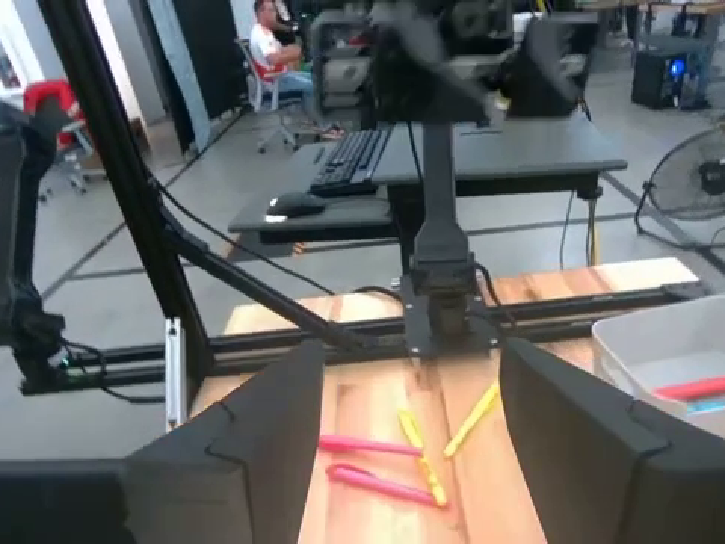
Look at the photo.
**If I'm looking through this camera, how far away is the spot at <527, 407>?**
That's 9.1 cm.

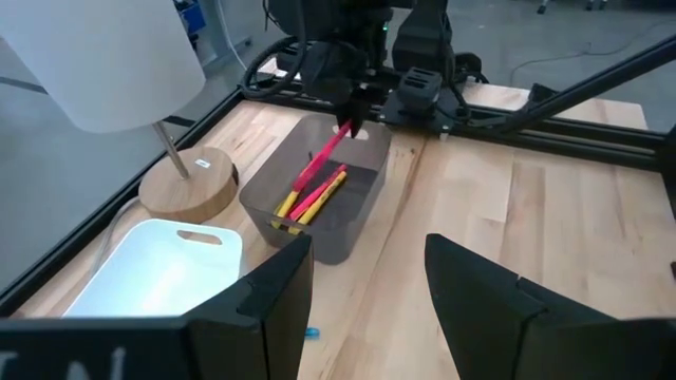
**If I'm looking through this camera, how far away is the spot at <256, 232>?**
That's 46.8 cm.

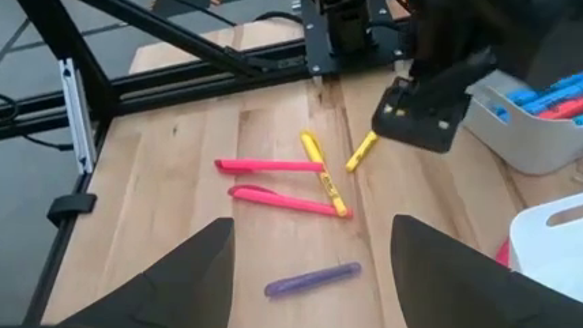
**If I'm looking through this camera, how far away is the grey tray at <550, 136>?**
That's 40.9 cm.

